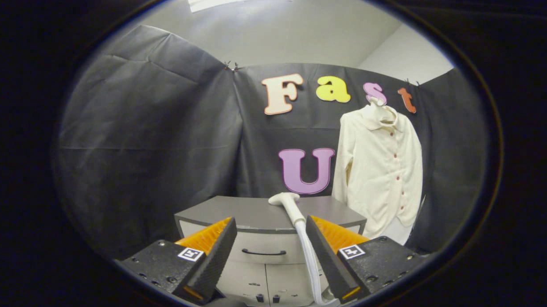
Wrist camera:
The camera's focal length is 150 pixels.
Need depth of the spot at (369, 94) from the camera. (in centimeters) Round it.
79 cm
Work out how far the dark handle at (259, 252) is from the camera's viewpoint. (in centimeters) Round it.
28 cm
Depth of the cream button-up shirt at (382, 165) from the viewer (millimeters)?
421 mm
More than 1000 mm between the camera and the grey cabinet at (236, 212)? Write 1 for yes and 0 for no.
0
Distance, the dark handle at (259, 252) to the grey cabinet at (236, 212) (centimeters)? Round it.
17 cm
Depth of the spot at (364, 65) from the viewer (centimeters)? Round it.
162 cm
